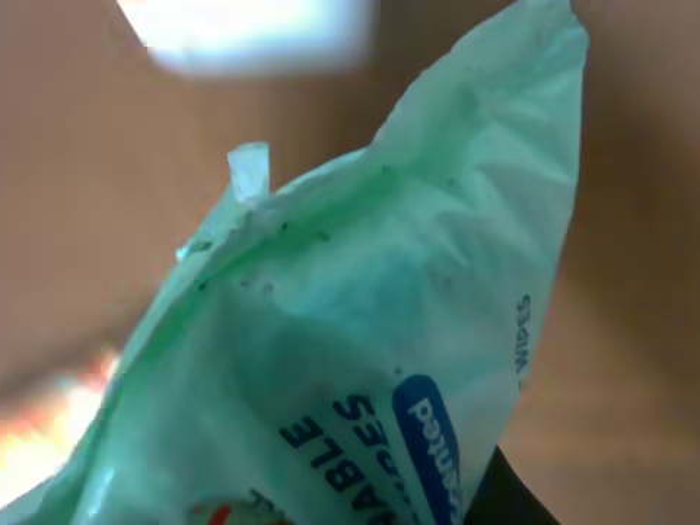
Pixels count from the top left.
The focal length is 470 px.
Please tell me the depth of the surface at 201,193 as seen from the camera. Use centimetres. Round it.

21

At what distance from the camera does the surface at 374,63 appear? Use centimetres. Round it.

21

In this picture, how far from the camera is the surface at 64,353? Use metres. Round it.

0.20

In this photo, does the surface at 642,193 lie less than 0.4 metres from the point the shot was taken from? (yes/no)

Yes.

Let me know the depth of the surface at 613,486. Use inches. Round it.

8

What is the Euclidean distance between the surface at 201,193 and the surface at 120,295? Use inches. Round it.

2

